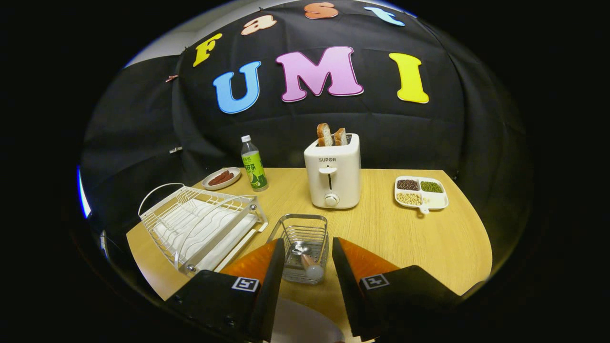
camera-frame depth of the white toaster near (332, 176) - 33.2 centimeters
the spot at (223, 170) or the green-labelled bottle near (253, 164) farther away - the spot at (223, 170)
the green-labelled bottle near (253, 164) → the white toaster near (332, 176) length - 27.6 centimeters
